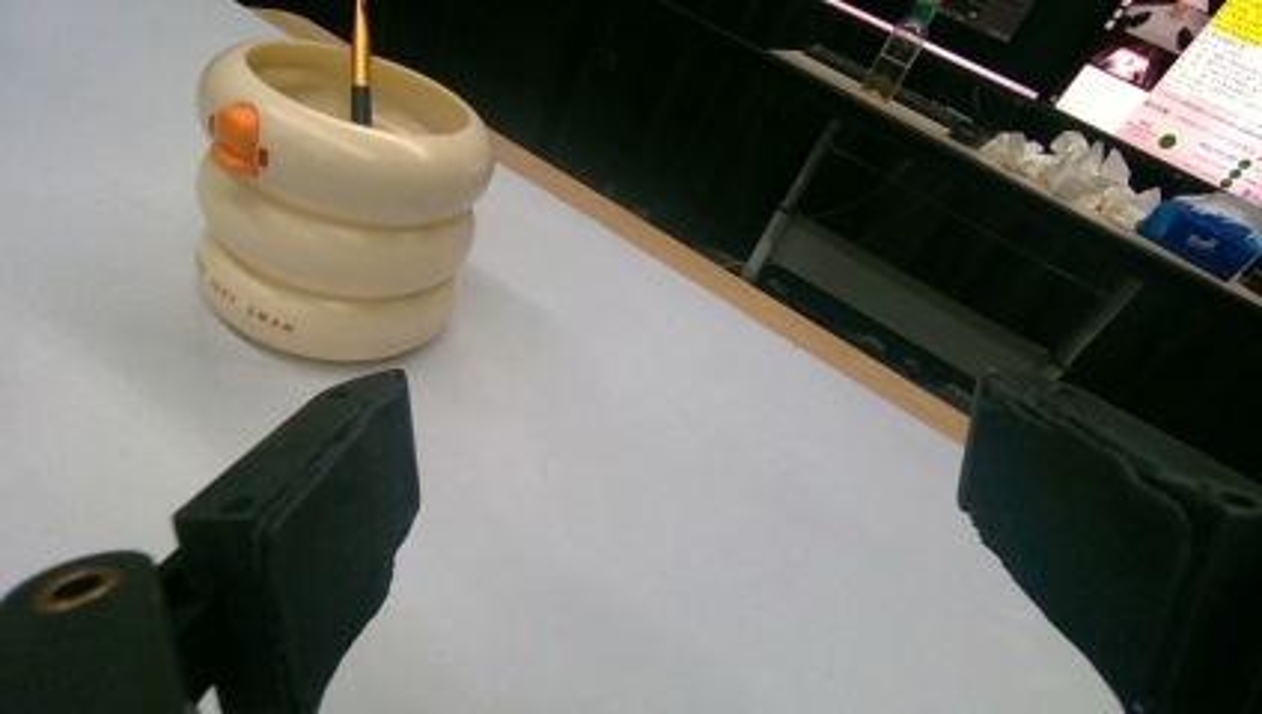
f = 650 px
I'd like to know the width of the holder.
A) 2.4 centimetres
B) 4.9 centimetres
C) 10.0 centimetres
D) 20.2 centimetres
C
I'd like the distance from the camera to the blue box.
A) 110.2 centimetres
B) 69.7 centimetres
A
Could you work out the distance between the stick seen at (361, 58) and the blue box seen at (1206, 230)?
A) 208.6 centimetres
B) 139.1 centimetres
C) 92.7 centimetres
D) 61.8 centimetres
B
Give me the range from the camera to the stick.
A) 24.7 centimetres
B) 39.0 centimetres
A
